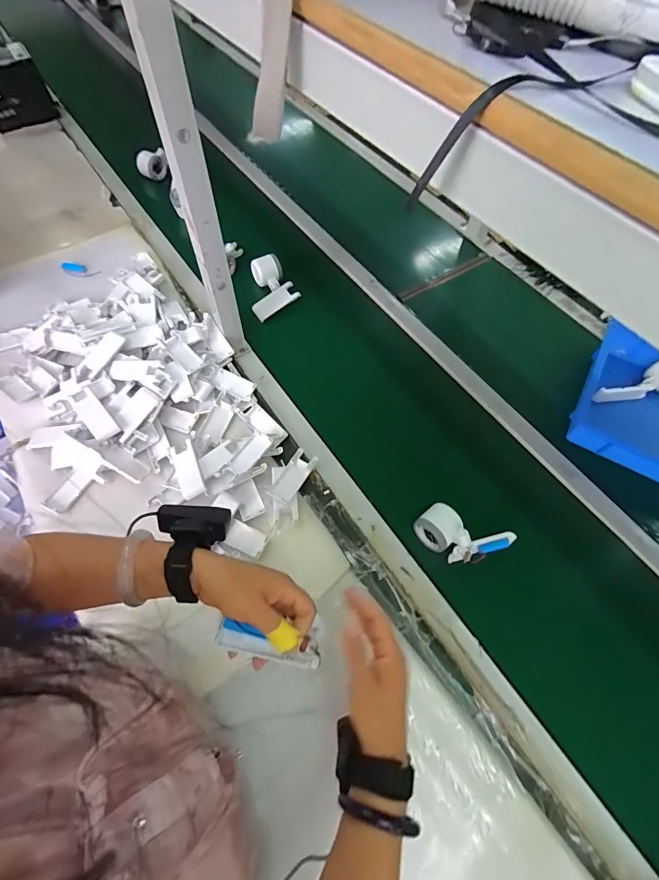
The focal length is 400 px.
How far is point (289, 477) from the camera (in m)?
0.66
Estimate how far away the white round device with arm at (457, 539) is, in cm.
61.1
